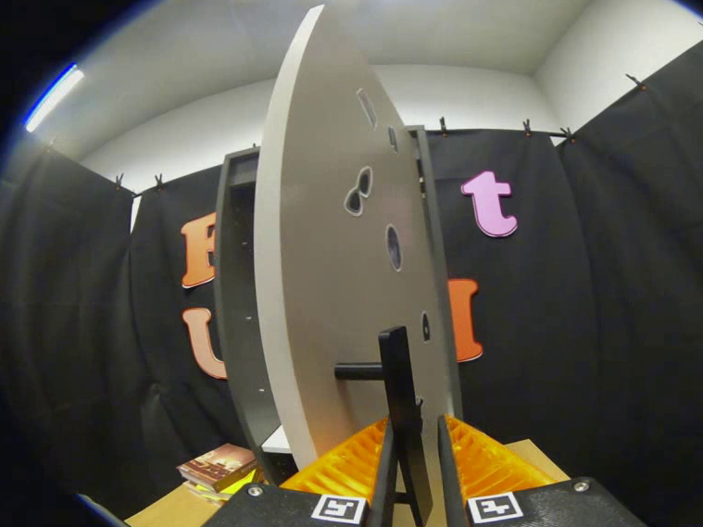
> Checking: how far is the point at (561, 236) from the pale shelf seen at (277, 440)?
106.3 centimetres or so.
> More than 30 centimetres between the camera and the pale shelf seen at (277, 440)? Yes or no?
yes
> distance camera the point at (480, 169)
It's roughly 95.2 centimetres from the lens.
> How far are the point at (624, 337) and the point at (177, 296) from each other?
I get 160.6 centimetres.
> Given the point at (454, 131) and the point at (561, 236), return the one farther from the camera.
the point at (454, 131)
> Which sits in front relative to the camera, the point at (470, 145) or the point at (624, 337)?
The point at (624, 337) is closest.
> How far would I have to move to get from the point at (562, 316) to the point at (454, 131) in a straight line?
My estimate is 86.3 centimetres.
